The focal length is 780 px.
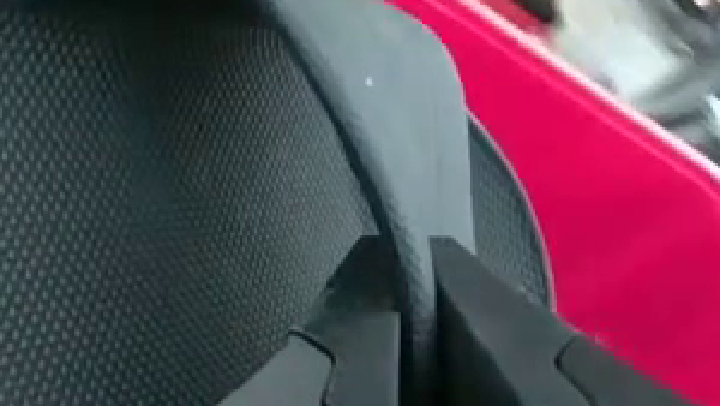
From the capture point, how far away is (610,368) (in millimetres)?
69

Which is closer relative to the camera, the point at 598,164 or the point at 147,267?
the point at 147,267

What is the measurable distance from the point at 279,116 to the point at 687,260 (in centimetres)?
49.1

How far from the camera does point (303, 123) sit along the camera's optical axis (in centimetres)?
14.7

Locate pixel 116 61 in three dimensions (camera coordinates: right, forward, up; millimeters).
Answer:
(-43, 132, 25)

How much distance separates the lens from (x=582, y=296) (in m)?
0.621

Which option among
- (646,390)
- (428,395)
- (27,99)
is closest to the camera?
(646,390)

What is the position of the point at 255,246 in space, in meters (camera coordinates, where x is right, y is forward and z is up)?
(-0.020, 0.146, -0.008)

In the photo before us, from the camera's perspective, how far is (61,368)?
129 mm

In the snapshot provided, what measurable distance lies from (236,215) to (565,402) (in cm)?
9.1

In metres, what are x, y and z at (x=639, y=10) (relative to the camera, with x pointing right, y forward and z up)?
(1.496, 4.133, 1.034)

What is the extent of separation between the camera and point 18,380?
0.413 feet

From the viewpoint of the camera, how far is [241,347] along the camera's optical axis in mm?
144

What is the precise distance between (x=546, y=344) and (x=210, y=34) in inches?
3.50

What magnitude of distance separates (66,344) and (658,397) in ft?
0.322

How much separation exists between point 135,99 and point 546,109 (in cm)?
39.7

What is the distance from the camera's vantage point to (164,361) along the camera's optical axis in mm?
138

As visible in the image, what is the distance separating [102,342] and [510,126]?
0.405m

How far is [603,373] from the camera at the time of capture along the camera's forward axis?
2.68 inches

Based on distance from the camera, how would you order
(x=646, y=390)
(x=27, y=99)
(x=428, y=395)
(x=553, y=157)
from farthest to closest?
1. (x=553, y=157)
2. (x=27, y=99)
3. (x=428, y=395)
4. (x=646, y=390)

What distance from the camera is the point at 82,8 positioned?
12.8 centimetres

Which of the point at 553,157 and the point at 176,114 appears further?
the point at 553,157

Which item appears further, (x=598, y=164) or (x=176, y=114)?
(x=598, y=164)
